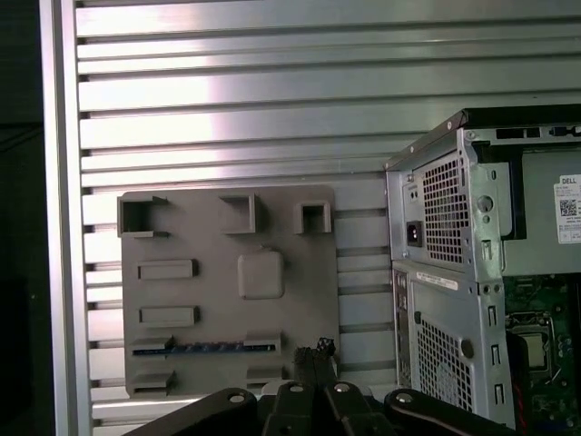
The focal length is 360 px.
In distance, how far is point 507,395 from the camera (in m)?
0.20

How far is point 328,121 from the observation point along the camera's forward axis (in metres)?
0.38

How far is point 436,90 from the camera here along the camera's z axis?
38.2cm

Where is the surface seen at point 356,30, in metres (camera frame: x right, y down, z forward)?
(0.070, -0.205, 0.382)

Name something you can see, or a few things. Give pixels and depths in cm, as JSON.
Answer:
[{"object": "grey holder plate", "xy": [272, 227], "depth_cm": 36.7}]

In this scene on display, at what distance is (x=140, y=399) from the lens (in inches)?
14.35

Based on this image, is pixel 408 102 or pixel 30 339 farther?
pixel 30 339

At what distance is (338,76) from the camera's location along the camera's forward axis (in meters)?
0.38

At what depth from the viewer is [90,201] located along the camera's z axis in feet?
1.22

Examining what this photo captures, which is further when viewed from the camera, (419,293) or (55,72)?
(55,72)

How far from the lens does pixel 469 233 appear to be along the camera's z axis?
0.684 feet

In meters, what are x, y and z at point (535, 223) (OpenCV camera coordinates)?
(0.151, 0.001, 0.220)

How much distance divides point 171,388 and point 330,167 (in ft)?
0.91

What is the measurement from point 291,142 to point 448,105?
172 mm

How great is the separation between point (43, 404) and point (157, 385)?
44.27 inches

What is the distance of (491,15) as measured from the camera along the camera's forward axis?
0.39 metres

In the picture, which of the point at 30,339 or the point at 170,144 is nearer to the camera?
the point at 170,144

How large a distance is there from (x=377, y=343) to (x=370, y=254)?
0.303 ft
